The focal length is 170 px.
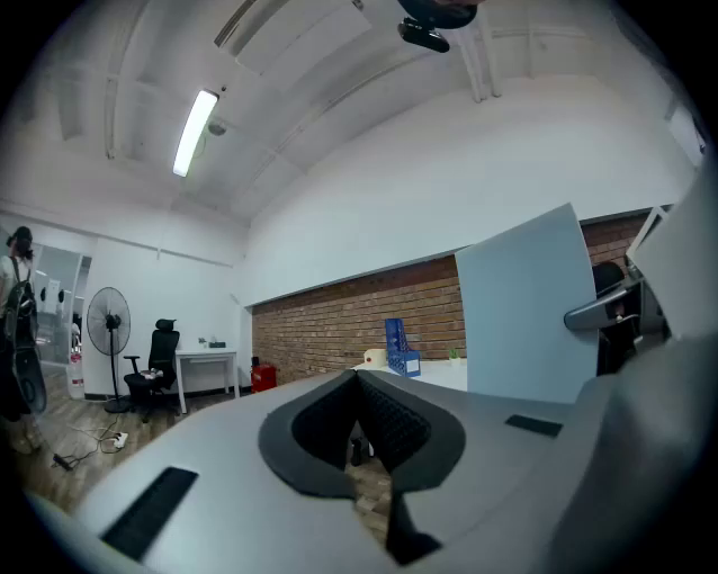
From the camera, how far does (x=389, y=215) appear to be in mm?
1230

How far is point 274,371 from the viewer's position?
2017 mm

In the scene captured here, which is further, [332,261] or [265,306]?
[265,306]

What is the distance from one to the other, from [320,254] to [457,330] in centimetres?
131.7

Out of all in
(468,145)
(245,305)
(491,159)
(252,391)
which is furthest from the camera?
(245,305)

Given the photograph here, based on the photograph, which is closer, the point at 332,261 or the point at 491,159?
the point at 491,159

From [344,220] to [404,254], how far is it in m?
0.688

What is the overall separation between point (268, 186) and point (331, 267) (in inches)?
76.21

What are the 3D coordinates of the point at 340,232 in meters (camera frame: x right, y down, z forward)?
(-0.168, -0.496, 1.493)

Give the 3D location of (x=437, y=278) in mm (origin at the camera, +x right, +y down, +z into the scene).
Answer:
(542, -59, 1117)

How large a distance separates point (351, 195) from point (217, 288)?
8.506ft

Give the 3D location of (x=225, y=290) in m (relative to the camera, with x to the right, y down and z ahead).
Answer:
(-2.253, 0.066, 2.446)

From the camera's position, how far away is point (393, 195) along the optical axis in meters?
1.238

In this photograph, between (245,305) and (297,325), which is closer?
(297,325)

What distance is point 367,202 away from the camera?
1370mm

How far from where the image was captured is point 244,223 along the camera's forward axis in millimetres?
2883

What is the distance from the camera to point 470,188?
3.005 ft

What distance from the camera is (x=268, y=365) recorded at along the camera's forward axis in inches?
83.22

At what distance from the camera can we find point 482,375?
0.227m

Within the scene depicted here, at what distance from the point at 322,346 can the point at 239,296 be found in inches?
80.15

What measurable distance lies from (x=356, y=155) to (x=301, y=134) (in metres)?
0.726

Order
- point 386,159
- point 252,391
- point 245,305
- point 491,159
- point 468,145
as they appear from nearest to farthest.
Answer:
point 491,159 < point 468,145 < point 386,159 < point 252,391 < point 245,305

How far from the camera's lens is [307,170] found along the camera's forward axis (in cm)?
202.3
